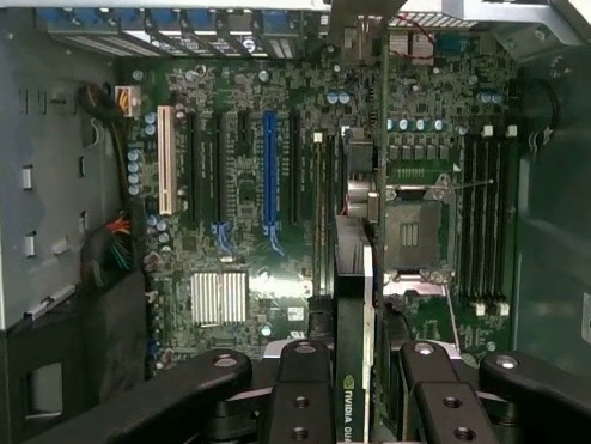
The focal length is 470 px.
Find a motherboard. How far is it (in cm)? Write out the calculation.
Pixel: (248, 147)
Opposite edges: (138, 206), (515, 192)
Span in pixels = √((515 − 138)² + (206 − 192)²) = 377 px
Real span ≈ 31.0 cm
Depth = focal length × real span / span in pixels = 470 × 31.0 / 377 = 38.6 cm
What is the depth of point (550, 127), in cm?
33.9
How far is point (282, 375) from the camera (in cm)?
9.5
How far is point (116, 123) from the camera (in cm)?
36.4
